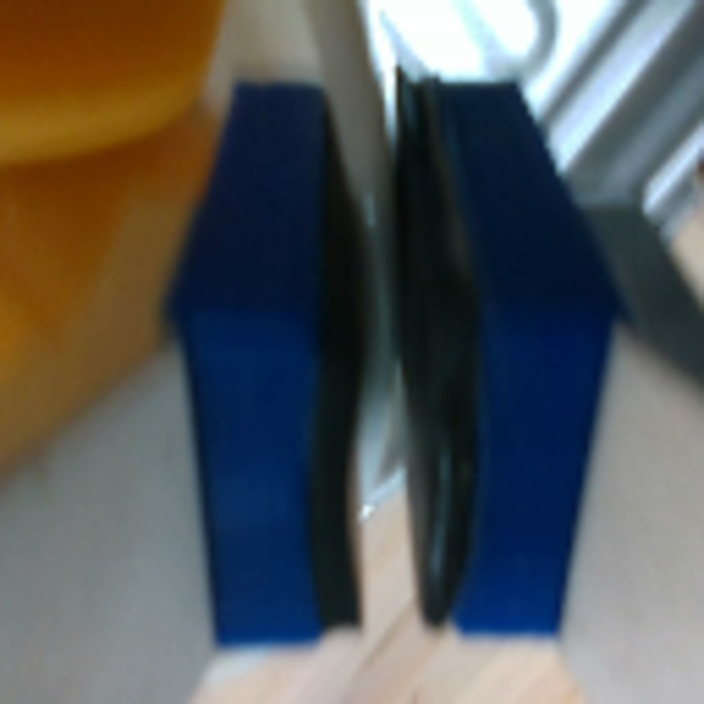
1. Please report the distance between the lens and the spot at 558,90.
0.228 meters
2. What's the depth of the spot at 602,101 in this frame?
0.231 meters
3. How far away from the viewer does the spot at 552,52 sit?
0.222 meters
4. In the actual world, the spot at 602,101 is how far from the spot at 558,90?
0.016 meters
